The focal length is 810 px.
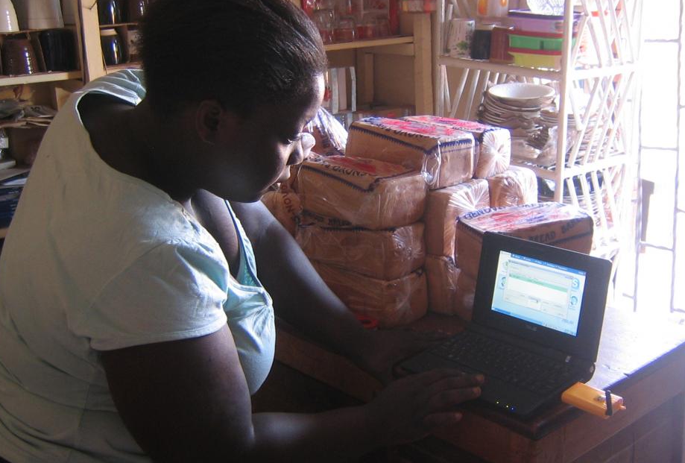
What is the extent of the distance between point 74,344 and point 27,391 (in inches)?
5.8

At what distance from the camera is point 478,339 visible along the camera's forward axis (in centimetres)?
124

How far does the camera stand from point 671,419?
1.34 metres

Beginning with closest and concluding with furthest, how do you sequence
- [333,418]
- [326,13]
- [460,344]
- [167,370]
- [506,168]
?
[167,370] → [333,418] → [460,344] → [506,168] → [326,13]

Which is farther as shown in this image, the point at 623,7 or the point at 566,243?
the point at 623,7

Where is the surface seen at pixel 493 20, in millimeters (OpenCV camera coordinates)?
(531, -740, 2837)

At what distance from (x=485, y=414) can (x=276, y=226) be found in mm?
508

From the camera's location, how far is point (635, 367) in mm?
1203

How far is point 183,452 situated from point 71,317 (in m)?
0.19

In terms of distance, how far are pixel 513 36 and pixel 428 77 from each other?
0.73m

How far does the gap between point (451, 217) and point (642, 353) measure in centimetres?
40

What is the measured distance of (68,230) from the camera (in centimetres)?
90

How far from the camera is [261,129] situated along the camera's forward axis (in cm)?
91

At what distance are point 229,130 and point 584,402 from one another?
1.90 ft

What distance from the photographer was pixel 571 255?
1154mm

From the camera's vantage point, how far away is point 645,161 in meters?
3.90

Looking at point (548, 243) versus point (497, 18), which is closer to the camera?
point (548, 243)

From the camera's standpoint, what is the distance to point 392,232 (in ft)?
4.62

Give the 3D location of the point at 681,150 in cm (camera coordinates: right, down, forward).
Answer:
(111, -27, 262)

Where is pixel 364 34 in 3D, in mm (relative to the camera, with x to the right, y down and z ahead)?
(90, -791, 3266)

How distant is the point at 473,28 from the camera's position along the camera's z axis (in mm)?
2785

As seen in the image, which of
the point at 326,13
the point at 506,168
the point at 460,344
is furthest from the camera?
the point at 326,13

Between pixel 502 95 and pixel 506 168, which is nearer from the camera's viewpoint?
pixel 506 168
